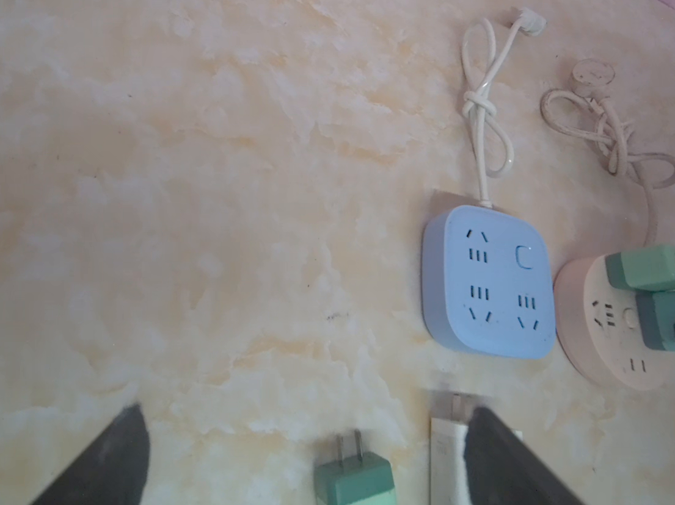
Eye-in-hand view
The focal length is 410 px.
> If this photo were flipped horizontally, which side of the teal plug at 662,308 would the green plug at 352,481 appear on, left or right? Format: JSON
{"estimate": "right"}
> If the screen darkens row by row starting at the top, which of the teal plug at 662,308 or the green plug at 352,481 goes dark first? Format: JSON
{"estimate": "the teal plug"}
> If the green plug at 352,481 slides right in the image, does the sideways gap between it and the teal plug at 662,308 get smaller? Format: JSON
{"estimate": "yes"}
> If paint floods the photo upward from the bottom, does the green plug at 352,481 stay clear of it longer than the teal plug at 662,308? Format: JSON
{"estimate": "no"}
